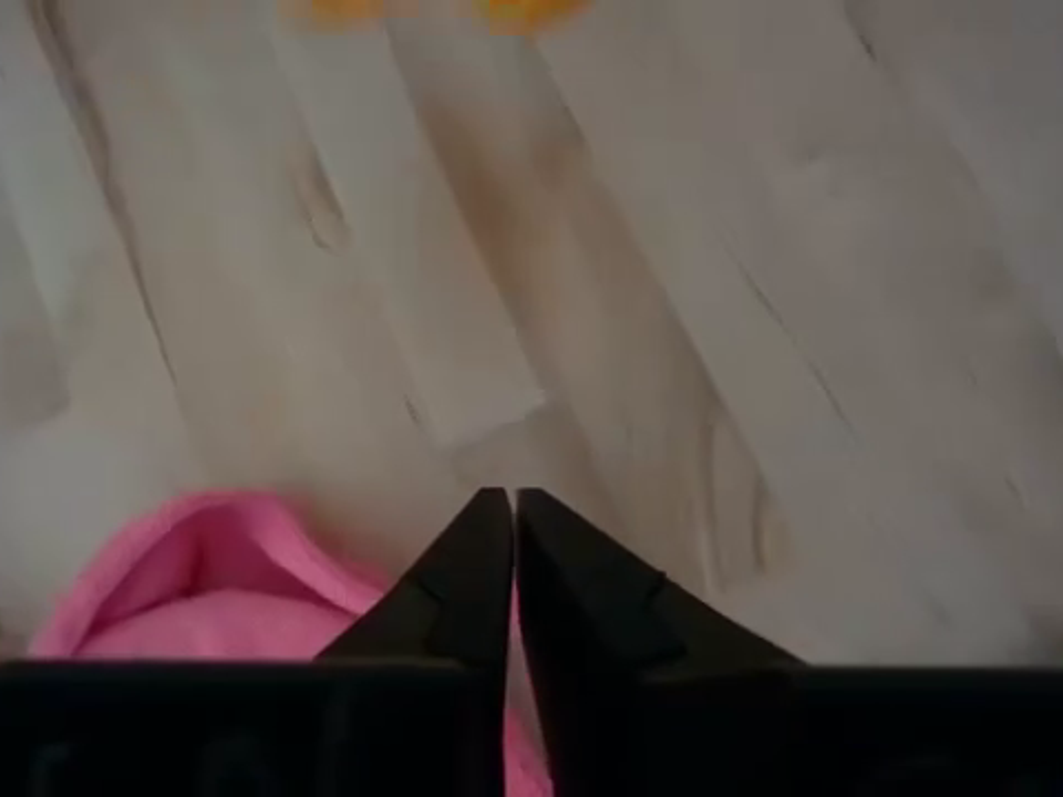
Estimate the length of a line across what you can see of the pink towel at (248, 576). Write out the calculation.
Physical size ≈ 9.3 cm
Edge pixels: (80, 576), (359, 576)
Apparent size = 359 - 80 = 279 px
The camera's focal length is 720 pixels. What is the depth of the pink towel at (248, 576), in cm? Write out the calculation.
Distance = focal length * physical size / apparent size = 720 * 9.3 / 279 = 24.0 cm
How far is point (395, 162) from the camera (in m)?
0.27
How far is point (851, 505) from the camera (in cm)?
22.1
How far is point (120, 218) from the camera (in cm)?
30.2
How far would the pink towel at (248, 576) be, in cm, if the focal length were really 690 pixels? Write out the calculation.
Distance = focal length * physical size / apparent size = 690 * 9.3 / 279 = 23.0 cm
